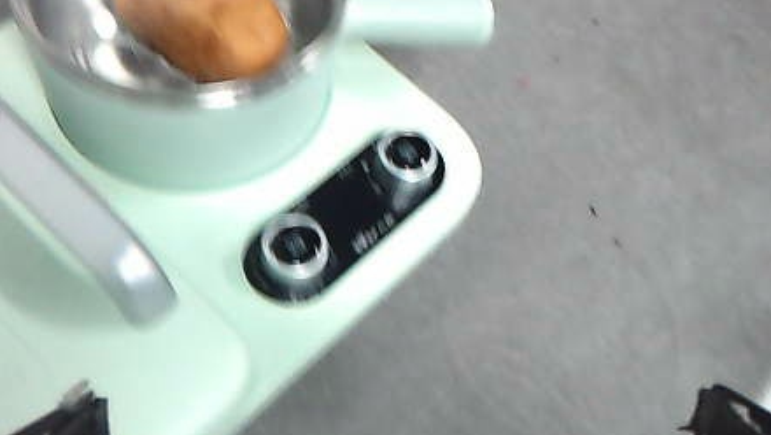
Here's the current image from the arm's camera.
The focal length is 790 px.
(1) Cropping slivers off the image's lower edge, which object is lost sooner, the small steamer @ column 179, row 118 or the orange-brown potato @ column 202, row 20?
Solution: The small steamer.
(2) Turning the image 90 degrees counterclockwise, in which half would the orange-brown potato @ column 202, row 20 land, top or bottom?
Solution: Bottom.
